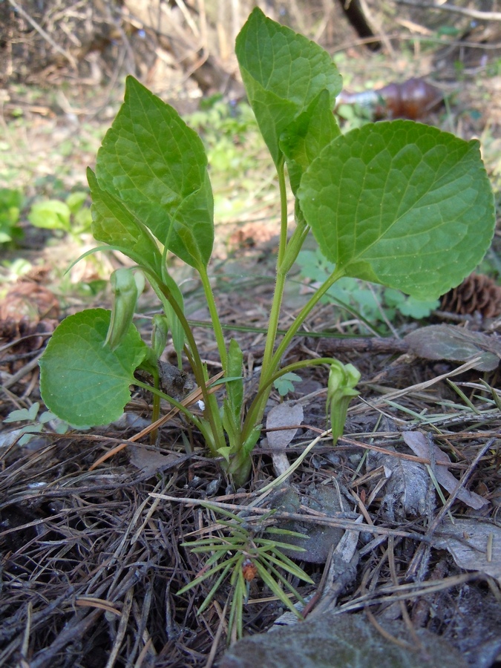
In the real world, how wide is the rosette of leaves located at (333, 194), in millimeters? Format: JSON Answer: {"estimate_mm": 118}
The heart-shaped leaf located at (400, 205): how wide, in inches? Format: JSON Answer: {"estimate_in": 1.9}
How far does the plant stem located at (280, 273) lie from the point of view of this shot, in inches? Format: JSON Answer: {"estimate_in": 6.4}
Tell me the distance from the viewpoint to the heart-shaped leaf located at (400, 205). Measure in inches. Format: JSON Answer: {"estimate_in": 5.7}
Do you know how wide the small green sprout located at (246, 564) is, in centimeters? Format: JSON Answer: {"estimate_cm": 2.9}
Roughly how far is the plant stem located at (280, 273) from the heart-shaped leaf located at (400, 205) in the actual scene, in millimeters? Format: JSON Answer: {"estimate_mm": 37}
